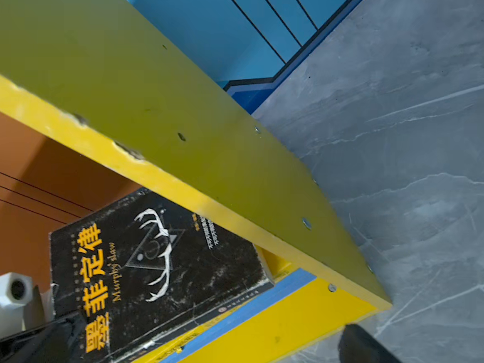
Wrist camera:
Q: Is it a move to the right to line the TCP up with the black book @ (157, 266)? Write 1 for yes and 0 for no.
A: 0
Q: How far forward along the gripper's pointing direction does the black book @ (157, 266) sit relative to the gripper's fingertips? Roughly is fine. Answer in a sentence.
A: The approach depth from the fingertips to the black book @ (157, 266) is about 13 centimeters.
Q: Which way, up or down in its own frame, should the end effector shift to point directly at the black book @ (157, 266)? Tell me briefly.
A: Move the gripper down.
